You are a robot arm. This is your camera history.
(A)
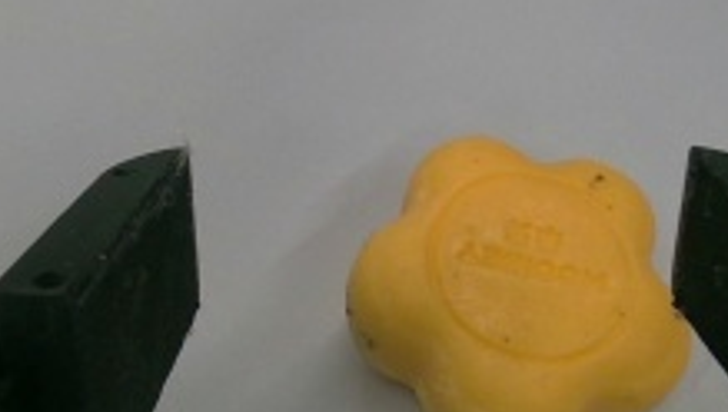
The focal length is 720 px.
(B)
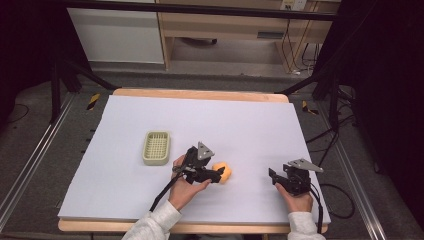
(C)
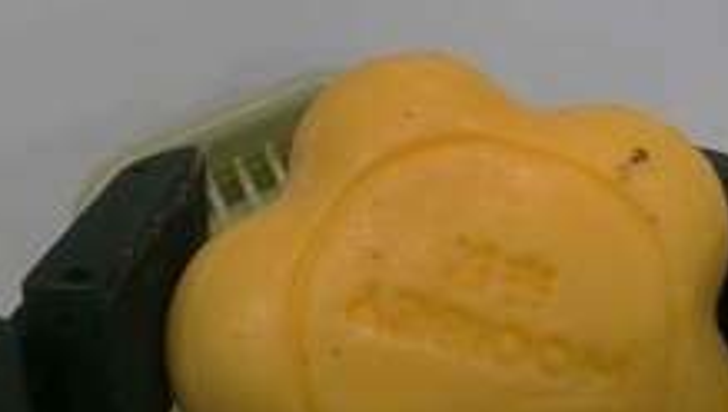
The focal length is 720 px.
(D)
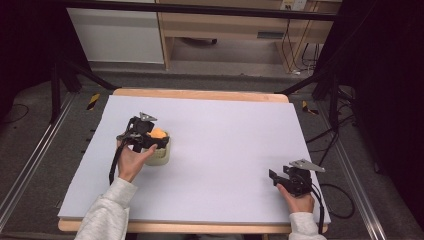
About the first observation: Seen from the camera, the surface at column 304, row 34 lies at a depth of 20.5 cm.
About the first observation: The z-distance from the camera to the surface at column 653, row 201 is 18.2 cm.
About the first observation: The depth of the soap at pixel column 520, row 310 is 13.0 cm.
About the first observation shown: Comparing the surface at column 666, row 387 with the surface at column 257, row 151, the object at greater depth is the surface at column 257, row 151.
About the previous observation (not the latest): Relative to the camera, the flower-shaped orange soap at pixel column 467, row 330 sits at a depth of 6.7 cm.
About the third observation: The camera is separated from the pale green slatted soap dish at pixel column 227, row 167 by 18.6 cm.
